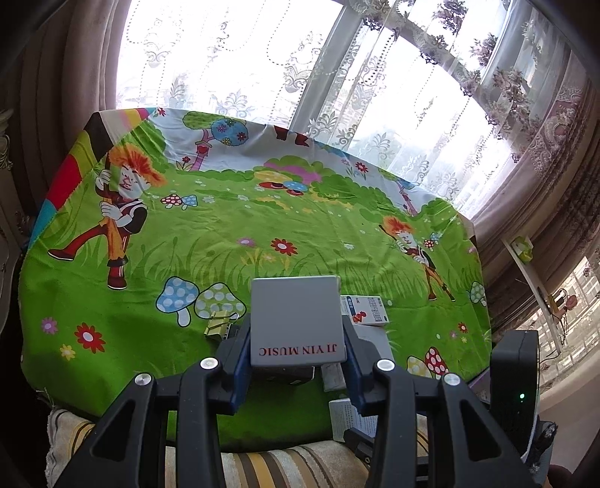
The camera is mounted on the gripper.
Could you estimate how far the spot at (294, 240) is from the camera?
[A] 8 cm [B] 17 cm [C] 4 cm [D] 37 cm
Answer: [D]
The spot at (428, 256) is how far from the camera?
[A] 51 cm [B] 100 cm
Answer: [A]
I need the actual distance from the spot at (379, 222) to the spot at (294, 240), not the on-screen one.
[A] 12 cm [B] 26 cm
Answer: [B]
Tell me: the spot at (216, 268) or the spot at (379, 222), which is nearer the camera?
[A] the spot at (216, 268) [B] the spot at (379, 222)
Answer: [A]
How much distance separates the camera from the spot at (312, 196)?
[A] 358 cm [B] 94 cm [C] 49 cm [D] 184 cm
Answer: [C]
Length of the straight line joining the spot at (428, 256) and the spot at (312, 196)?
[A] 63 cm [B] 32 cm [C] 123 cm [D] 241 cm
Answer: [B]
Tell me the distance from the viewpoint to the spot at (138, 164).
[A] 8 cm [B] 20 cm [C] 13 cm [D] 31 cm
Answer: [D]
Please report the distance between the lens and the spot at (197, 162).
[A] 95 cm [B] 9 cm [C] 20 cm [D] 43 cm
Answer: [D]
